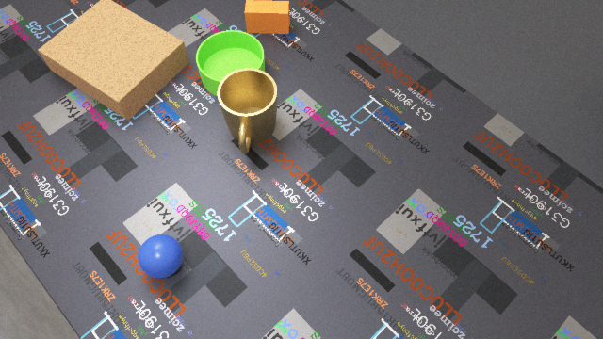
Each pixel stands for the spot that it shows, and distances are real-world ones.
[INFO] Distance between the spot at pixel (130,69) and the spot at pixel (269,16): 248 mm
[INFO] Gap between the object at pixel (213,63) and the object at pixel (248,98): 15 mm
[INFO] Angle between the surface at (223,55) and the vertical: 89°
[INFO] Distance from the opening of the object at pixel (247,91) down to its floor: 84 mm
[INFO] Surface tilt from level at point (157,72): 89°
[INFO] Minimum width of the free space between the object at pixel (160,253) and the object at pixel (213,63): 255 mm
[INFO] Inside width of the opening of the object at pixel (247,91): 78 mm
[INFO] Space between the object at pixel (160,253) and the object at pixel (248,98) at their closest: 153 mm
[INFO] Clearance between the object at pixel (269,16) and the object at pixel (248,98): 154 mm
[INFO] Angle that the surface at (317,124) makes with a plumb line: 90°
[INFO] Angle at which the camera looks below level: 61°
